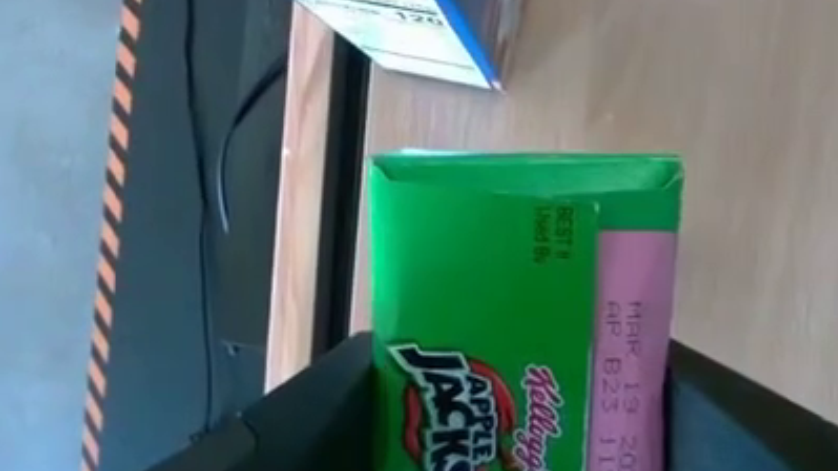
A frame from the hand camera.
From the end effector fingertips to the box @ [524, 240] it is 0.03 metres.
